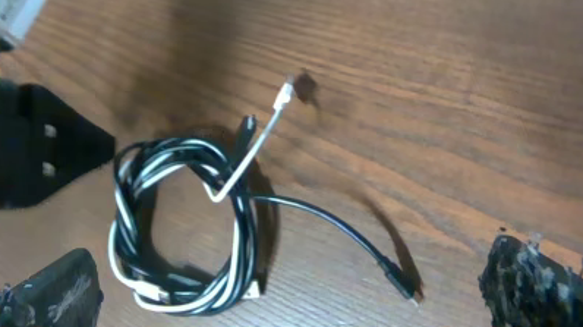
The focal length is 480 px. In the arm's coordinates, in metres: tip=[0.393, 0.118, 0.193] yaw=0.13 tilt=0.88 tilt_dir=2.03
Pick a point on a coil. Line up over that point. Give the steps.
Coil: at (182, 229)
Going straight down, the gripper lands at: (408, 306)
Offset right in the picture ≈ -0.153 m
Offset up in the picture ≈ 0.050 m
Picture right, in the arm's axes = (cos(yaw), sin(yaw)) = (cos(0.13), sin(0.13)) = (0.992, 0.130)
Picture up, in the arm's axes = (-sin(yaw), cos(yaw)) = (-0.130, 0.992)
Move = offset right × picture right + offset up × picture up = -0.153 × (0.992, 0.130) + 0.050 × (-0.130, 0.992) = (-0.158, 0.030) m
New position = tip + move = (0.393, 0.118) + (-0.158, 0.030) = (0.235, 0.148) m
Distance to move = √((-0.158)² + 0.030²) = 0.161 m
Lined up already (within 0.02 m)? 0.161 ≥ 0.02, so no
